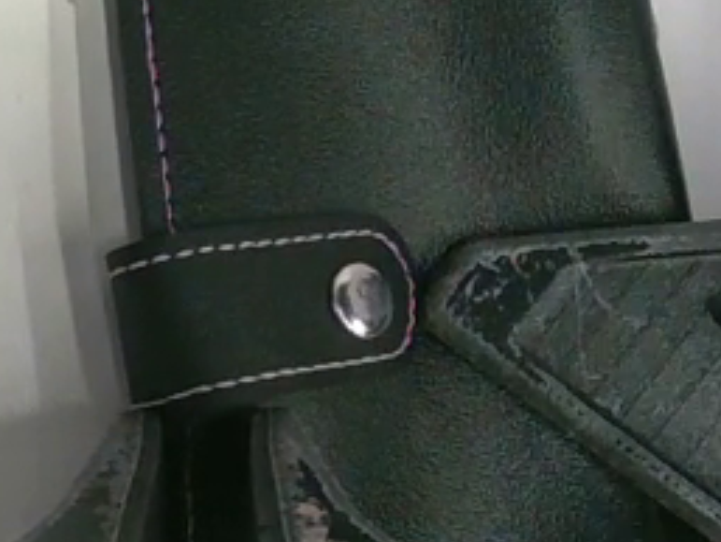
The spot at pixel (483, 40) and the spot at pixel (304, 442): which is further from the camera? Reply in plain English.
Seen from the camera, of the spot at pixel (483, 40) and the spot at pixel (304, 442) the further one is the spot at pixel (483, 40).
What is the depth value of the spot at pixel (279, 411)? Reply in plain English.
The camera is separated from the spot at pixel (279, 411) by 5.6 in.
Give me the range from the camera to the spot at pixel (133, 534). Reply in plain English.
From where the picture was taken, the spot at pixel (133, 534) is about 4.0 in away.
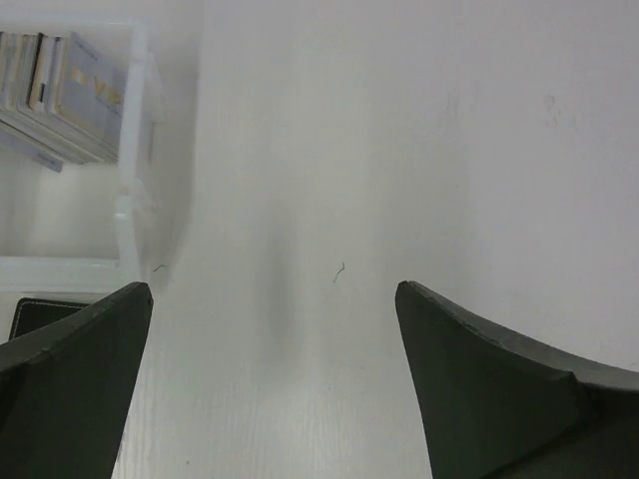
The spot at pixel (118, 54) and the spot at pixel (368, 127): which is further from the camera? Reply in plain English.
Seen from the camera, of the spot at pixel (118, 54) and the spot at pixel (368, 127) the further one is the spot at pixel (368, 127).
What is the depth value of the spot at pixel (329, 235)? Reply in plain English.
The camera is separated from the spot at pixel (329, 235) by 13.4 in.
Give me the range from the camera to the spot at pixel (442, 199). Reply in plain English.
From where the picture was taken, the spot at pixel (442, 199) is about 14.3 in away.
